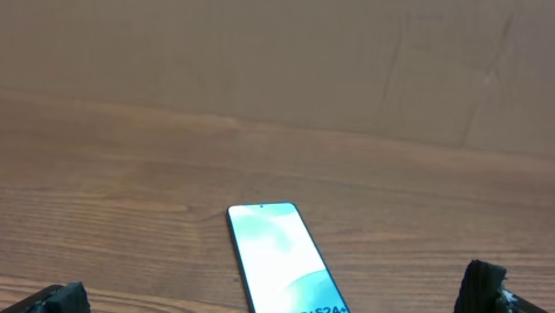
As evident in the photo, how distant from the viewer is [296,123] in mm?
611

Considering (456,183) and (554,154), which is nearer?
(456,183)

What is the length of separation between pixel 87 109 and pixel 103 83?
4.6 centimetres

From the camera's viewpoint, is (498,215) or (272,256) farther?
(498,215)

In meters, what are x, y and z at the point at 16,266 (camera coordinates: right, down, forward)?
(-0.211, 0.089, 0.293)

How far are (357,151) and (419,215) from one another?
14.9 cm

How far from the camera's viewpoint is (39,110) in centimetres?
54.0

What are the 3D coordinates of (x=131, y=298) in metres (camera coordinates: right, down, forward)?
(-0.112, 0.109, 0.283)

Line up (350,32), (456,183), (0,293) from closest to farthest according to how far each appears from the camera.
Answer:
(0,293) < (456,183) < (350,32)

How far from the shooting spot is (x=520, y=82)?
0.59 metres

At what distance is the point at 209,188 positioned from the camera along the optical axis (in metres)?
0.42

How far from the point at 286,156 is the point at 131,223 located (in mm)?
227

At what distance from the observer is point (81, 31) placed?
535 millimetres

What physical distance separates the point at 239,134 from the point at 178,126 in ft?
0.30

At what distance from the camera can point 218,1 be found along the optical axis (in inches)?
20.64

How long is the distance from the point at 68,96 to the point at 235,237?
408mm

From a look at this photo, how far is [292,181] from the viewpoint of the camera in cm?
46.0

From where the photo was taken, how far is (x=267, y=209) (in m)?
0.39

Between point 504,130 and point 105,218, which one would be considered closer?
point 105,218

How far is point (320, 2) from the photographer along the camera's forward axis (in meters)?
0.53

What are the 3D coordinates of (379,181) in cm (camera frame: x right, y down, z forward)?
(12.9, 3.2, 48.8)

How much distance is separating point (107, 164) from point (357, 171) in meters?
0.31

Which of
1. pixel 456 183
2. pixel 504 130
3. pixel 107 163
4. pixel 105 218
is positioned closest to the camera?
pixel 105 218
